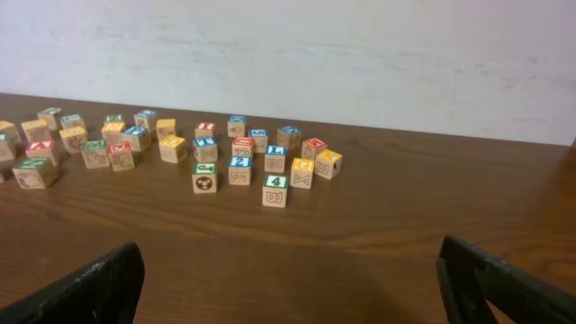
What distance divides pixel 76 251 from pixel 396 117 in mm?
574

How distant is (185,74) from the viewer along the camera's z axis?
1.955 ft

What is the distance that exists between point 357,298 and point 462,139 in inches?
18.68

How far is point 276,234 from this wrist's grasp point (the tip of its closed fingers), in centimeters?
24.8

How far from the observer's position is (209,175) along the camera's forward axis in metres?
0.381

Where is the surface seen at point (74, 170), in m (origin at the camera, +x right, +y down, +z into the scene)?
(-0.303, 0.014, 0.415)

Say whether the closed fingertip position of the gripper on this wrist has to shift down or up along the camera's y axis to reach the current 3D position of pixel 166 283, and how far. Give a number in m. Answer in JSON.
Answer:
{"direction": "down", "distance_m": 0.080}

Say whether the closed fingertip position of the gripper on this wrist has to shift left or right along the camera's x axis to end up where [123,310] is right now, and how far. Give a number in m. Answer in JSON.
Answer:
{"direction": "left", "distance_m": 0.046}

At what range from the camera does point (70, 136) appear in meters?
0.438

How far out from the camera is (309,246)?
1.068 ft

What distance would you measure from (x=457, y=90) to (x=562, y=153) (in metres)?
0.248

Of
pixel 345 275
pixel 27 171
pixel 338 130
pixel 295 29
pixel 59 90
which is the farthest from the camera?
pixel 59 90

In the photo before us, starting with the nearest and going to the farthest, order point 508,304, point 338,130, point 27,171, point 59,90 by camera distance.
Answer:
point 508,304 → point 27,171 → point 338,130 → point 59,90

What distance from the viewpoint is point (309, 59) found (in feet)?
1.846

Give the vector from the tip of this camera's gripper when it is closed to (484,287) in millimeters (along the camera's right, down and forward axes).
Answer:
(52, -2, -20)

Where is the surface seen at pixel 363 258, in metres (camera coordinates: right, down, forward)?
(0.084, 0.106, 0.314)

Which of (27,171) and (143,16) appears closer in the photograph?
(27,171)

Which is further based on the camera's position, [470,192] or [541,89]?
[541,89]

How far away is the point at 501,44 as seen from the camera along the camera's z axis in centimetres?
52.2

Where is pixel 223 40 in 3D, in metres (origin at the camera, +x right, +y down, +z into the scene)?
(-0.118, -0.230, 0.556)

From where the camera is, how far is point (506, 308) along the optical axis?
0.222 feet

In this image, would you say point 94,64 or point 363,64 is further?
point 94,64

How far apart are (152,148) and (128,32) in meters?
0.254

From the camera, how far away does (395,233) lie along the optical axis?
35.2 centimetres

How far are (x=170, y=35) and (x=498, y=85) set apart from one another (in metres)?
0.639

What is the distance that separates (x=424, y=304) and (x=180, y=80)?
1.860 feet

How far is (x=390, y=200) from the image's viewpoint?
40.9 cm
